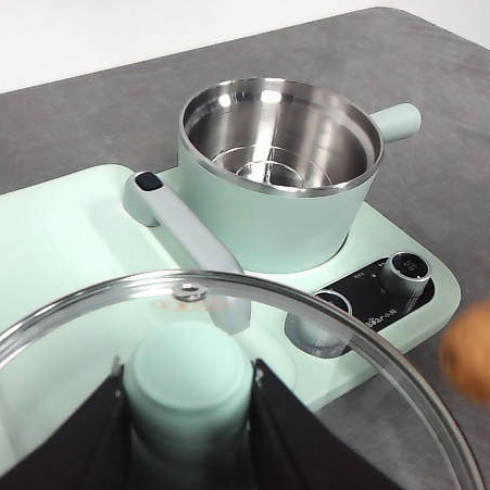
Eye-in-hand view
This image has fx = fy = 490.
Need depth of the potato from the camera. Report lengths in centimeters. 25.6 cm
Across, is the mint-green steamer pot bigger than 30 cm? no
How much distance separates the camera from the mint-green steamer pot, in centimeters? 45.0 cm
